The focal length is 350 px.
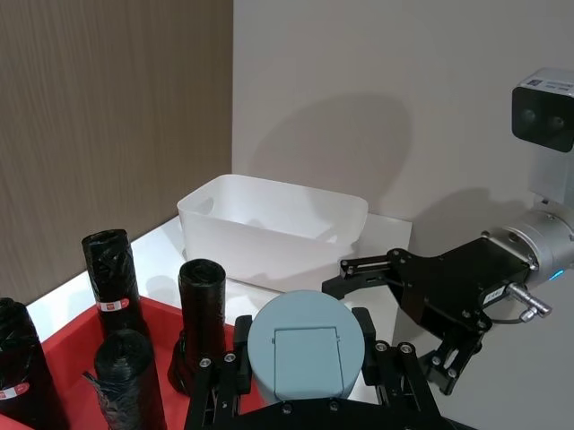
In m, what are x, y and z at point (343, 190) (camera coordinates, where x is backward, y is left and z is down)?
(-0.879, -0.135, -0.050)

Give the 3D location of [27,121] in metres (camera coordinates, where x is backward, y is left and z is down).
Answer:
(-0.447, 0.334, -0.114)

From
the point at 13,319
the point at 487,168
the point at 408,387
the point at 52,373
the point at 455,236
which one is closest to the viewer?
the point at 408,387

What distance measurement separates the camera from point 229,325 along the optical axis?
395 millimetres

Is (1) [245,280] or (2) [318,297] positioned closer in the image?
(2) [318,297]

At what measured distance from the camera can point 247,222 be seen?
0.740 m

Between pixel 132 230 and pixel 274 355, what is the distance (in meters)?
0.595

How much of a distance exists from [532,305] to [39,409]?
1.325 feet

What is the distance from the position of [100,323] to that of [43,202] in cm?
20.9

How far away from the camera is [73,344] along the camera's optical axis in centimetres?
37.4

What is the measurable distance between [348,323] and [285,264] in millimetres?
375

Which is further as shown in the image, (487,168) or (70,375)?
(487,168)

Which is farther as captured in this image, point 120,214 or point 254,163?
point 254,163

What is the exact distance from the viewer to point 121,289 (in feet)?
1.238

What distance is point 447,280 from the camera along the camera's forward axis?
0.815 feet

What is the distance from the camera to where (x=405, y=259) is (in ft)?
0.877

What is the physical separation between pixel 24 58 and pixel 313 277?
1.540 ft

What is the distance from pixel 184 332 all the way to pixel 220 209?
384mm

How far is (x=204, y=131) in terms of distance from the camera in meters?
0.812

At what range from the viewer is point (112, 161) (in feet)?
1.928

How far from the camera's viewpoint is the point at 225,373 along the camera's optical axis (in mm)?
151

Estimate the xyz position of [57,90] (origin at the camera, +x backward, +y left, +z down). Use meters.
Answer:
(-0.474, 0.312, -0.163)

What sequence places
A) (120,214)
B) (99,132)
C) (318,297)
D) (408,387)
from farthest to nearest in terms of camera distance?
(120,214)
(99,132)
(318,297)
(408,387)
